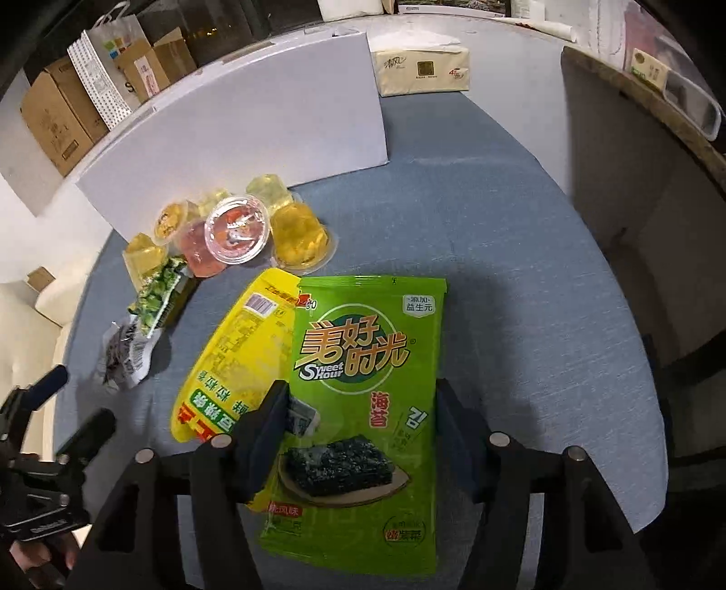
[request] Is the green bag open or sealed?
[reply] It looks sealed
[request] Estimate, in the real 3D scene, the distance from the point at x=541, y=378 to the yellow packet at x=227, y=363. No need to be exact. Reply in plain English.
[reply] Best guess: 16 cm.
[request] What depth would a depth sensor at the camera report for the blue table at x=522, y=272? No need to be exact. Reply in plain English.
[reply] The camera is 15 cm from the blue table at x=522, y=272.
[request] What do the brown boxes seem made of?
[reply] Cardboard
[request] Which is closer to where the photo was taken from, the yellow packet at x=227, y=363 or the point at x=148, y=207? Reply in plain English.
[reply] The yellow packet at x=227, y=363 is nearer the lens.
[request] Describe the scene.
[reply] Packaged snacks lie on a table with a blue-grey surface, including a green seaweed bag, a yellow packet and a group of small jelly cups. A large white box and a pack of tissues stand at the back, with brown cardboard boxes at the upper left. Black gripper jaws reach in from the bottom around the green bag.
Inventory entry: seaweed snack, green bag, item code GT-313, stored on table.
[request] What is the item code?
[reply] The item code is GT-313.
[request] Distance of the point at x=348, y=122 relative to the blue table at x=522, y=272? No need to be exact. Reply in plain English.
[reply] approx 16 cm
